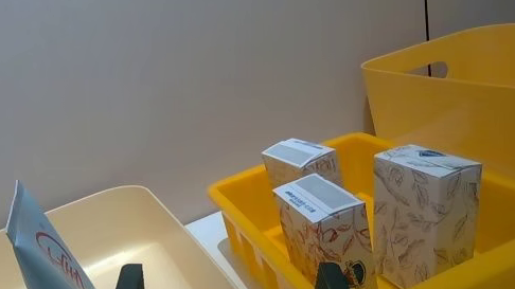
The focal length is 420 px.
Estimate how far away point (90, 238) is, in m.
0.459
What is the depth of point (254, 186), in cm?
42.5
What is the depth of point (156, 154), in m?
0.480
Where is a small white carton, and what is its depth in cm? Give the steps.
Location: (425, 212)
Opposite edges: (374, 217), (476, 217)
Size in the image = 476 - 374 = 102 px
Physical size: about 6.8 cm
Distance from the camera = focal length * physical size / size in the image = 420 * 6.8 / 102 = 28.0 cm
